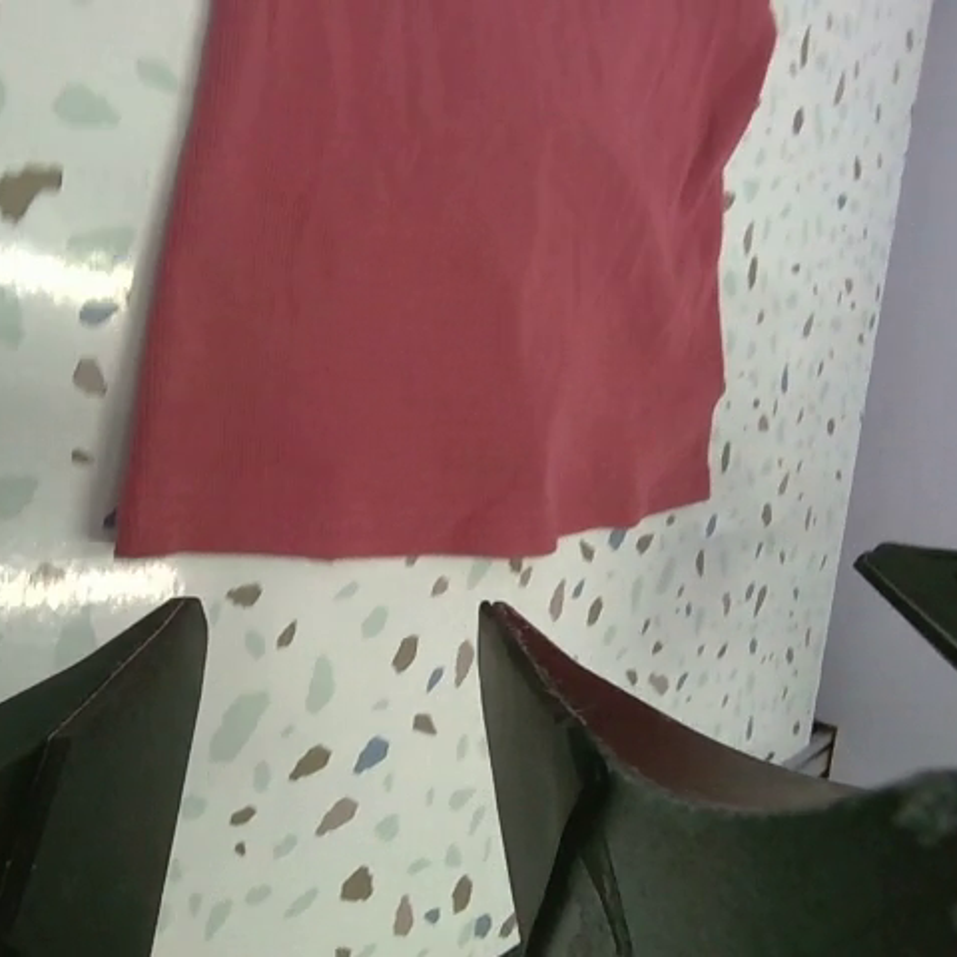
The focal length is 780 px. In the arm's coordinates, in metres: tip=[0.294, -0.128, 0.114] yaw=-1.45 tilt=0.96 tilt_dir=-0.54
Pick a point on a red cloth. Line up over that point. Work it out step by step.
Red cloth: at (433, 333)
Spot straight below the gripper: (119, 532)
Error right in the image ≈ 0.126 m
Error up in the image ≈ 0.060 m
Image right, in the arm's axes = (cos(yaw), sin(yaw)) = (cos(-1.45), sin(-1.45)) = (0.121, -0.993)
Image up, in the arm's axes = (-sin(yaw), cos(yaw)) = (0.993, 0.121)
Move = error right × image right + error up × image up = 0.126 × (0.121, -0.993) + 0.060 × (0.993, 0.121) = (0.075, -0.118) m
Goal = tip + move = (0.294, -0.128) + (0.075, -0.118) = (0.369, -0.246) m
Length of the move = √(0.075² + (-0.118)²) = 0.140 m
Lined up before moving (within 0.02 m)? 0.140 ≥ 0.02, so no
